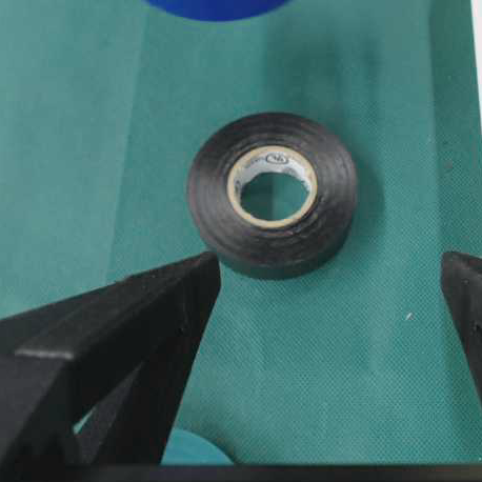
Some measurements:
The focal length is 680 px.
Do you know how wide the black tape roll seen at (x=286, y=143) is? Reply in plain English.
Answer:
The black tape roll seen at (x=286, y=143) has a width of 68 mm.
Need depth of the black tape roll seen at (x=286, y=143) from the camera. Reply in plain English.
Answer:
The estimated depth of the black tape roll seen at (x=286, y=143) from the camera is 286 mm.
